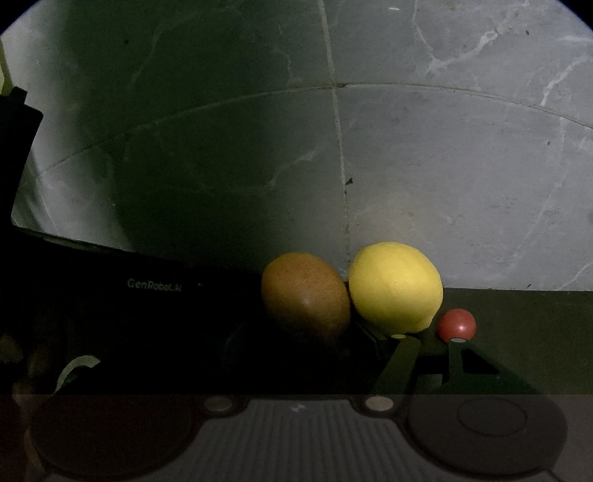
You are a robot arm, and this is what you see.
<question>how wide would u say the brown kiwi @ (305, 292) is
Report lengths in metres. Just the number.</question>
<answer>0.063</answer>
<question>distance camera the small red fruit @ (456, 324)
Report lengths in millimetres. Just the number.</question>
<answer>149</answer>
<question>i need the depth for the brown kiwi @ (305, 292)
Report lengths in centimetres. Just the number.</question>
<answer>15.3</answer>
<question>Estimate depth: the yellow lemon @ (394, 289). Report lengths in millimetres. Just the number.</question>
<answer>145</answer>
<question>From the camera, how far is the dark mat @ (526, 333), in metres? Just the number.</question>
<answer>0.146</answer>
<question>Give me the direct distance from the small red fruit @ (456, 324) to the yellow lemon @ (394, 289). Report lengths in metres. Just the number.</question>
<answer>0.054</answer>
